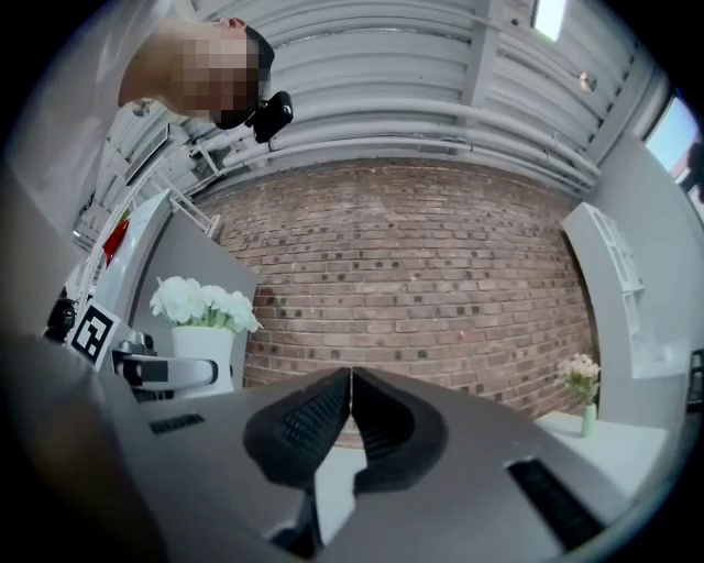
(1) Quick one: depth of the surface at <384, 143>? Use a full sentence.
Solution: Looking through the camera, the surface at <384, 143> is about 98.4cm away.
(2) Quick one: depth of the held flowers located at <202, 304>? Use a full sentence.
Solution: Looking through the camera, the held flowers located at <202, 304> is about 14.3cm away.
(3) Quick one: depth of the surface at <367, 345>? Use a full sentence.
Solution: Looking through the camera, the surface at <367, 345> is about 66.7cm away.
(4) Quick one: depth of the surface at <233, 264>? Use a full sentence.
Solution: Looking through the camera, the surface at <233, 264> is about 59.2cm away.
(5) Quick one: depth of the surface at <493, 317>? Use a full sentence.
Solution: Looking through the camera, the surface at <493, 317> is about 63.8cm away.
